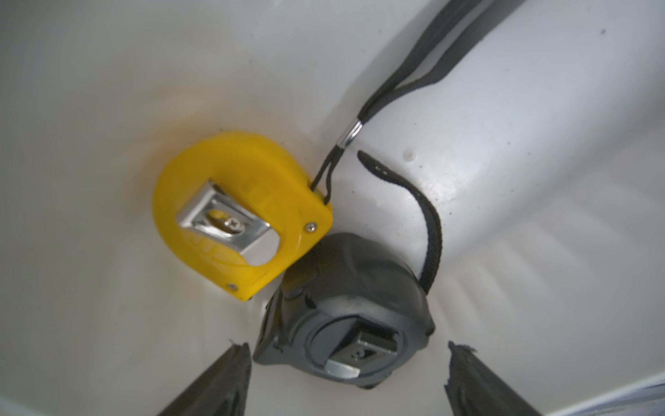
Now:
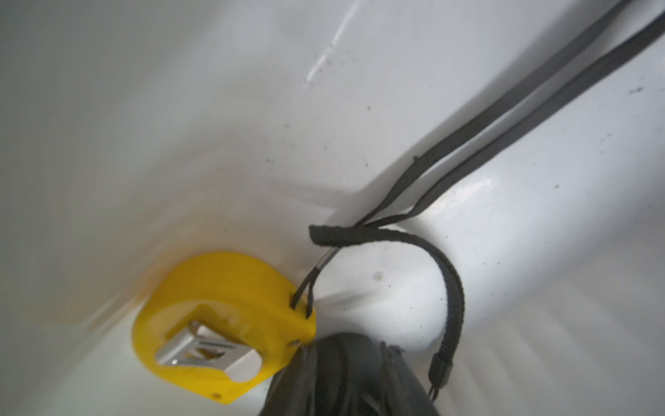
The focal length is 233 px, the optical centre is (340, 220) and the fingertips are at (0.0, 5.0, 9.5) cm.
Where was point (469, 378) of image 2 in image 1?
[462, 296]
